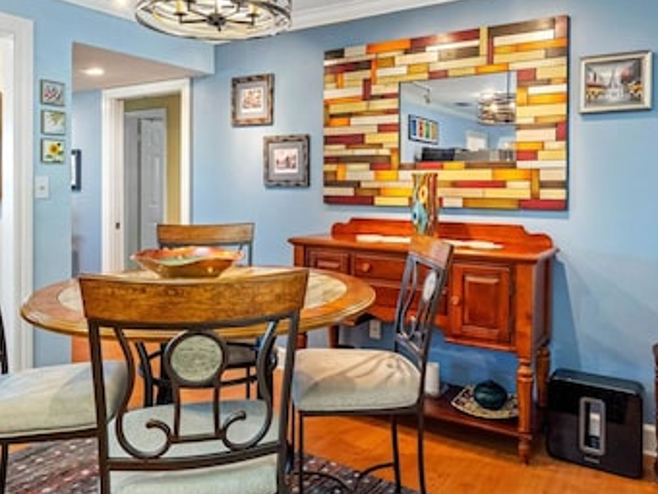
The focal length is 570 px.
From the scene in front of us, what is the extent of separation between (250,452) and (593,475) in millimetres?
1884

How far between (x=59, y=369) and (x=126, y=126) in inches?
163

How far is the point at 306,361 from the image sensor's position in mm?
2224

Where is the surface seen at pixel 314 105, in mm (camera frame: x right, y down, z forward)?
(-98, -975, 3799)

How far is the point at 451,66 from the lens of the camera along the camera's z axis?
3203 millimetres

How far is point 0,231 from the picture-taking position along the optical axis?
353 centimetres

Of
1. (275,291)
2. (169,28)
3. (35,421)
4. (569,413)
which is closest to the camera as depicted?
(275,291)

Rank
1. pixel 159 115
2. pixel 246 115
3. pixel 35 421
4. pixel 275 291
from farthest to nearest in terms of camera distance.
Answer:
pixel 159 115 → pixel 246 115 → pixel 35 421 → pixel 275 291

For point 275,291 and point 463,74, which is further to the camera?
point 463,74

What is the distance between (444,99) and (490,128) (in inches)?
13.5

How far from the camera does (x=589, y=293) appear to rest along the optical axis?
9.58ft

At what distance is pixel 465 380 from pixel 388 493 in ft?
3.43

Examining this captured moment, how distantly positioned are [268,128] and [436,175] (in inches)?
57.0

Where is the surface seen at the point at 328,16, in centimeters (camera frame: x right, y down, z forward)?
(-1, -153, 362)

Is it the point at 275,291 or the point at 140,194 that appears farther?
the point at 140,194

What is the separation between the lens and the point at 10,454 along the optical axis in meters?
2.85

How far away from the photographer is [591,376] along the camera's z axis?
9.21ft

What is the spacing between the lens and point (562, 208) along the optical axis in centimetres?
295

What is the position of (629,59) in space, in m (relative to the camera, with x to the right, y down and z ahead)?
(1.48, -0.93, 2.68)

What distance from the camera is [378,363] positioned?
218 centimetres

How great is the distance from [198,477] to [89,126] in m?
4.95

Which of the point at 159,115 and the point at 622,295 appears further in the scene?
the point at 159,115

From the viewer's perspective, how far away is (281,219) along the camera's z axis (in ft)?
13.2
